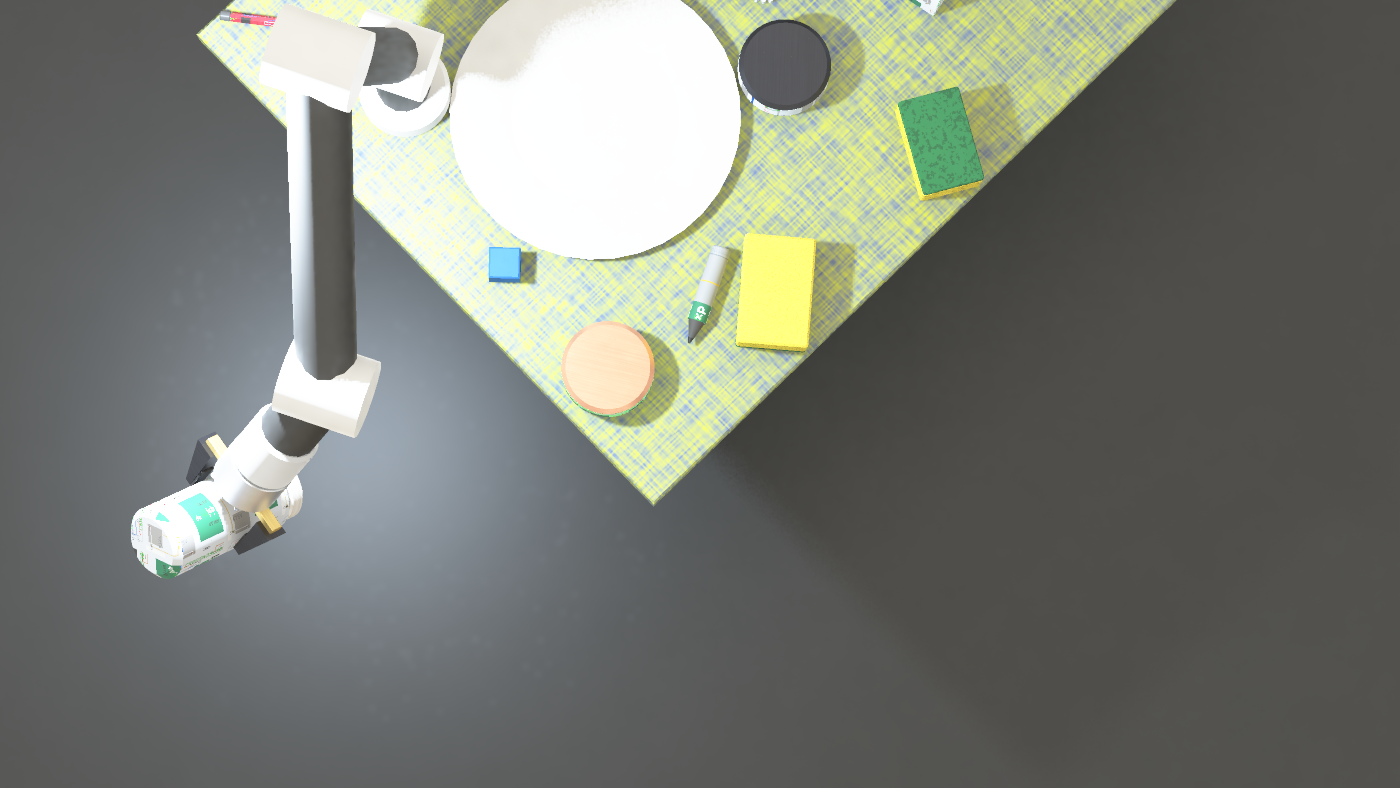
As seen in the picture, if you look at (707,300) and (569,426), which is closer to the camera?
(707,300)

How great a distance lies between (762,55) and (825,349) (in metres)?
0.692

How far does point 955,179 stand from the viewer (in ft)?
10.156

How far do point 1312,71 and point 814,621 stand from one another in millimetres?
832

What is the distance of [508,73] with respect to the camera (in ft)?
10.255

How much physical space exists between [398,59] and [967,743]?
1.231 metres

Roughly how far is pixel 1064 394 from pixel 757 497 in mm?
359

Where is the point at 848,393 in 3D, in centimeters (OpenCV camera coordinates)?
(16.4, -0.1, 373.7)

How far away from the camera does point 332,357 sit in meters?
2.647

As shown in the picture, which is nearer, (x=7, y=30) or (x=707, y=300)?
(x=707, y=300)

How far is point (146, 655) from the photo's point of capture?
3.684 m

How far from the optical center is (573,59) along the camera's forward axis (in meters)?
3.133

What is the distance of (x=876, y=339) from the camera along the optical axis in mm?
3745

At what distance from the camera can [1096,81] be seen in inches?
148.96

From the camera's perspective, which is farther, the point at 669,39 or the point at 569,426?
the point at 569,426

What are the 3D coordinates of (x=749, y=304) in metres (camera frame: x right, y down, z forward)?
(0.045, -0.081, 3.077)

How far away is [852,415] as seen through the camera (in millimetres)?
3735
